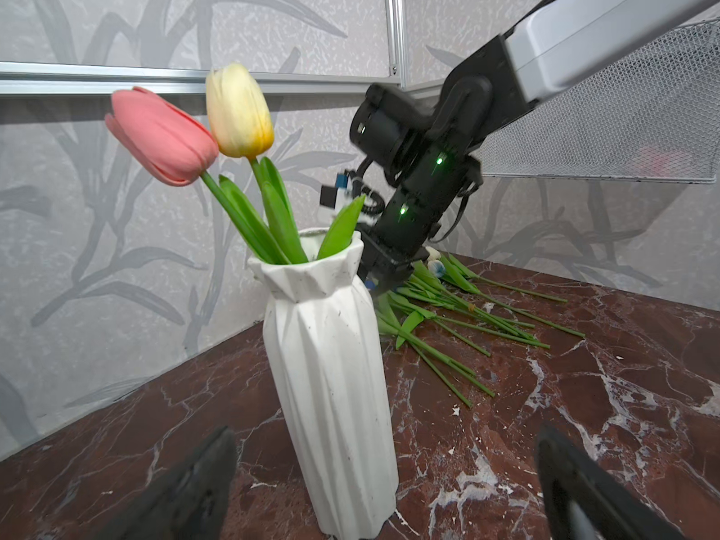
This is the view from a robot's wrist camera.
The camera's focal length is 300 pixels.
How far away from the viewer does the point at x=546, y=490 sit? 8.3 cm
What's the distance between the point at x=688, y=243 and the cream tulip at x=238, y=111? 70.4 cm
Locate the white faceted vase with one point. x=328, y=374
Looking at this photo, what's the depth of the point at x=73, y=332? 46.3 cm
